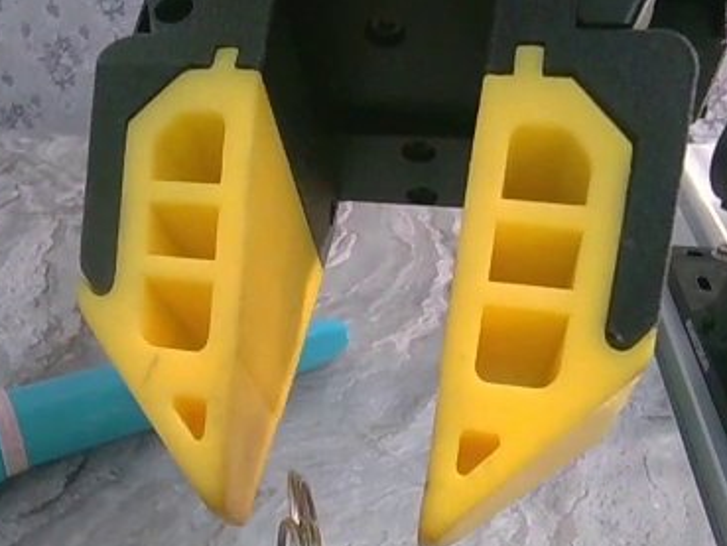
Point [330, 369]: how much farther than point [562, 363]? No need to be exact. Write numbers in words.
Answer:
Thirty centimetres.
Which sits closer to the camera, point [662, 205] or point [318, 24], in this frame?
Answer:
Point [662, 205].
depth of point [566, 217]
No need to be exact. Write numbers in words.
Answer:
Ten centimetres.
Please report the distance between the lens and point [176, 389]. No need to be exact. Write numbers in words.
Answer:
Eleven centimetres.
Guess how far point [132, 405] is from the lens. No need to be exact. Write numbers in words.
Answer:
Thirty-three centimetres.
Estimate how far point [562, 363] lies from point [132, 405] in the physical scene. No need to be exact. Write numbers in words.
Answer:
Twenty-seven centimetres.
